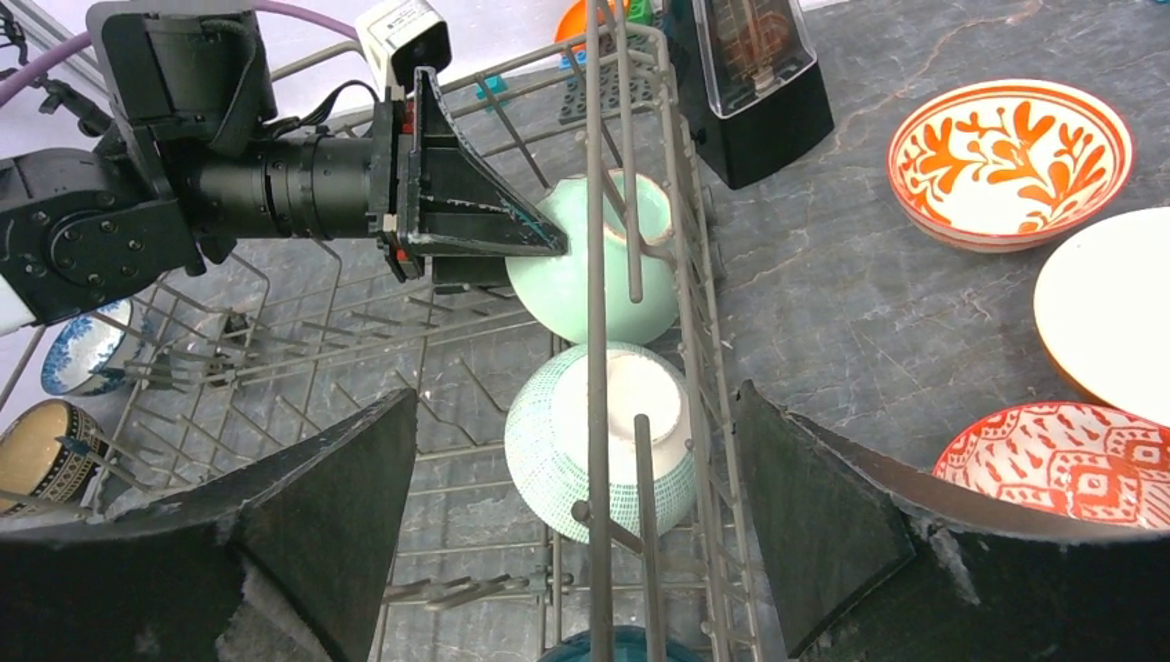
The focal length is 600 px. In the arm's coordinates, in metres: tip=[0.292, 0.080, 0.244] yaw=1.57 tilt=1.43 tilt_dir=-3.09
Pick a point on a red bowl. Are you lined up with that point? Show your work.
Red bowl: pixel (1069, 462)
Spot straight below the gripper: (728, 553)
Gap right in the image: about 0.169 m
Gap up in the image: about 0.028 m
Image right, in the arm's axes = (cos(yaw), sin(yaw)) = (cos(1.57), sin(1.57)) = (0.001, 1.000)
Image up, in the arm's axes = (-sin(yaw), cos(yaw)) = (-1.000, 0.001)
Move = gap right * image right + gap up * image up = 0.169 * (0.001, 1.000) + 0.028 * (-1.000, 0.001) = (-0.028, 0.169) m
New position = tip + move = (0.292, 0.080) + (-0.028, 0.169) = (0.264, 0.249) m
Distance to move = sqrt((-0.028)^2 + 0.169^2) = 0.171 m
Lined up (within 0.02 m)? 0.171 >= 0.02, so no
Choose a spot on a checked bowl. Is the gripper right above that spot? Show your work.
Checked bowl: pixel (548, 448)
Spot straight below the gripper: (728, 553)
Gap right in the image: about -0.065 m
Gap up in the image: about 0.037 m
Image right, in the arm's axes = (cos(yaw), sin(yaw)) = (cos(1.57), sin(1.57)) = (0.001, 1.000)
Image up, in the arm's axes = (-sin(yaw), cos(yaw)) = (-1.000, 0.001)
Move = gap right * image right + gap up * image up = -0.065 * (0.001, 1.000) + 0.037 * (-1.000, 0.001) = (-0.037, -0.065) m
New position = tip + move = (0.292, 0.080) + (-0.037, -0.065) = (0.255, 0.015) m
Distance to move = sqrt((-0.037)^2 + (-0.065)^2) = 0.075 m
Lined up (within 0.02 m)? 0.075 >= 0.02, so no
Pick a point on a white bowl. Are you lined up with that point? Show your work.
White bowl: pixel (1111, 324)
Spot straight below the gripper: (728, 553)
Gap right in the image: about 0.198 m
Gap up in the image: about 0.084 m
Image right, in the arm's axes = (cos(yaw), sin(yaw)) = (cos(1.57), sin(1.57)) = (0.001, 1.000)
Image up, in the arm's axes = (-sin(yaw), cos(yaw)) = (-1.000, 0.001)
Move = gap right * image right + gap up * image up = 0.198 * (0.001, 1.000) + 0.084 * (-1.000, 0.001) = (-0.084, 0.198) m
New position = tip + move = (0.292, 0.080) + (-0.084, 0.198) = (0.208, 0.278) m
Distance to move = sqrt((-0.084)^2 + 0.198^2) = 0.215 m
Lined up (within 0.02 m)? 0.215 >= 0.02, so no
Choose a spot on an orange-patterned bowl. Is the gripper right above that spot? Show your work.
Orange-patterned bowl: pixel (1012, 164)
Spot straight below the gripper: (728, 553)
Gap right in the image: about 0.204 m
Gap up in the image: about 0.214 m
Image right, in the arm's axes = (cos(yaw), sin(yaw)) = (cos(1.57), sin(1.57)) = (0.001, 1.000)
Image up, in the arm's axes = (-sin(yaw), cos(yaw)) = (-1.000, 0.001)
Move = gap right * image right + gap up * image up = 0.204 * (0.001, 1.000) + 0.214 * (-1.000, 0.001) = (-0.214, 0.204) m
New position = tip + move = (0.292, 0.080) + (-0.214, 0.204) = (0.078, 0.284) m
Distance to move = sqrt((-0.214)^2 + 0.204^2) = 0.296 m
Lined up (within 0.02 m)? 0.296 >= 0.02, so no
